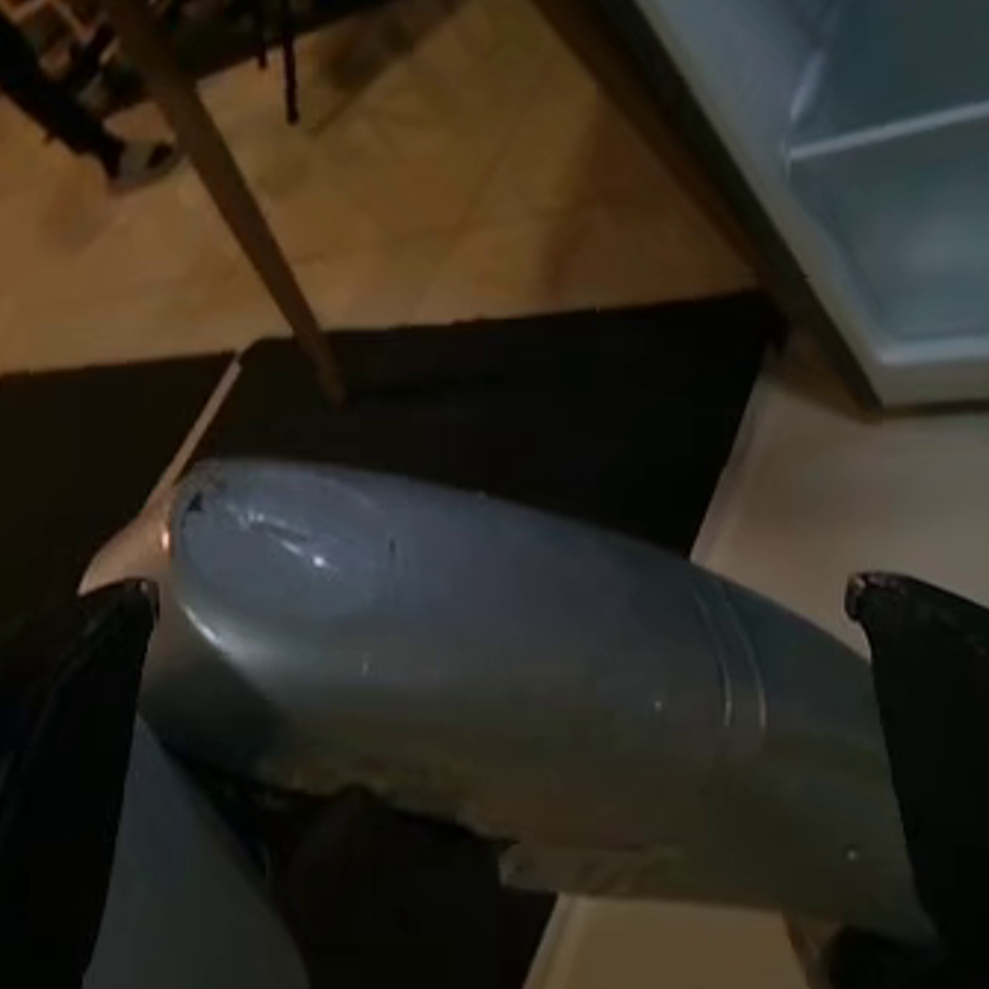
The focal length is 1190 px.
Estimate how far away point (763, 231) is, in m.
0.871
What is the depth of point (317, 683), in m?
0.272
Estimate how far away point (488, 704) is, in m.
0.286
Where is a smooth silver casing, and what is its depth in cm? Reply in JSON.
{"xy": [497, 668], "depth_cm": 28.9}
